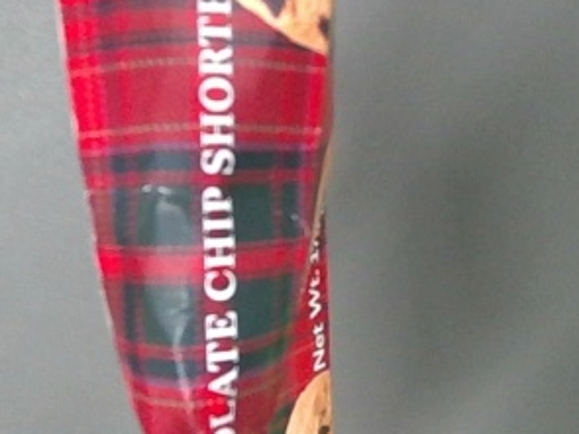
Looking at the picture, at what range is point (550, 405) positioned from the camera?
18.90 inches

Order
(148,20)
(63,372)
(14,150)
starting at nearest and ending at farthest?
(148,20) < (14,150) < (63,372)

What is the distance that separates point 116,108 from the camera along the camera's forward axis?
11.0 centimetres

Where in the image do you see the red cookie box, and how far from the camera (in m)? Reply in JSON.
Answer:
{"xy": [214, 197], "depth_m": 0.110}

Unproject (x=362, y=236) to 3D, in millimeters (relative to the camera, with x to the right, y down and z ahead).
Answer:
(43, 12, 447)

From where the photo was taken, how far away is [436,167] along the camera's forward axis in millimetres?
442

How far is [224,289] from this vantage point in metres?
0.11

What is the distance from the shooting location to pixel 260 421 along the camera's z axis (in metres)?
0.12

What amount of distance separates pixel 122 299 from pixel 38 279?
34.7 cm

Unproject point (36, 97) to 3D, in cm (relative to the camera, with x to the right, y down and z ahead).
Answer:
(-13.8, -6.5, 41.6)

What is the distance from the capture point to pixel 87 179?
114 millimetres

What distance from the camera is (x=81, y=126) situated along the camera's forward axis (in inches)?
4.50

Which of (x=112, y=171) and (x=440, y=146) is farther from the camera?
(x=440, y=146)

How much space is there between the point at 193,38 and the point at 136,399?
5.4 centimetres

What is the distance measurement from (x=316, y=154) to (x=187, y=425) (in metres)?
0.05

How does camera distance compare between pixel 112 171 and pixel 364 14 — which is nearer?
pixel 112 171

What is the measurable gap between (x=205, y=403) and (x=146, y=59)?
0.05 m

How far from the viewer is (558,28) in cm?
43.0
